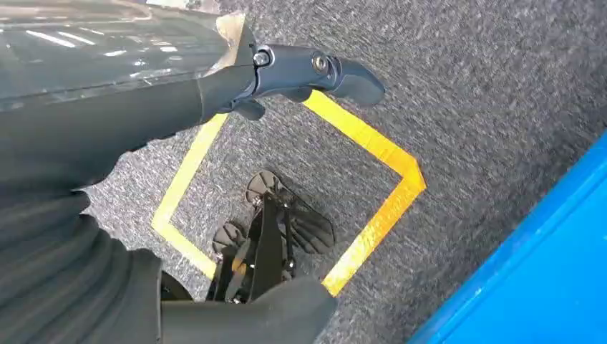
point [452, 138] depth - 50.7 cm
point [346, 172] distance to camera - 56.9 cm
point [411, 193] depth value - 54.6 cm
point [351, 24] distance from point [395, 237] - 38.5 cm
range to point [351, 24] - 51.1 cm
3D distance between point [346, 172] and point [401, 179] - 10.0 cm
point [411, 193] ↔ point [435, 301] distance - 21.4 cm
